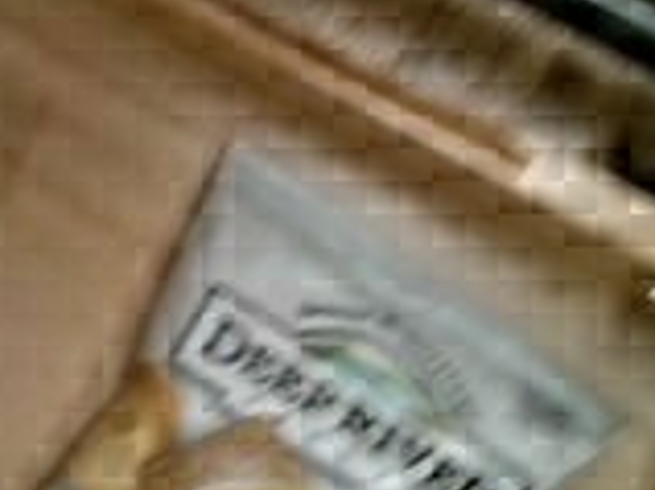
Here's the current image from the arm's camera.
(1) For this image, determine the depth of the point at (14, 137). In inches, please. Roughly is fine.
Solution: 15
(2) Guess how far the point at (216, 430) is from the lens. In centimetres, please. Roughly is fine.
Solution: 36
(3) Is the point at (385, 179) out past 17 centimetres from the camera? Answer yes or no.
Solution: yes
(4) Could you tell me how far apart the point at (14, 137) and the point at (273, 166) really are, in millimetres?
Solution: 81
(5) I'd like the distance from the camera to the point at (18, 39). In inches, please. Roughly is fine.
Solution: 15
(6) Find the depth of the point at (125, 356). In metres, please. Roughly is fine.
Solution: 0.39
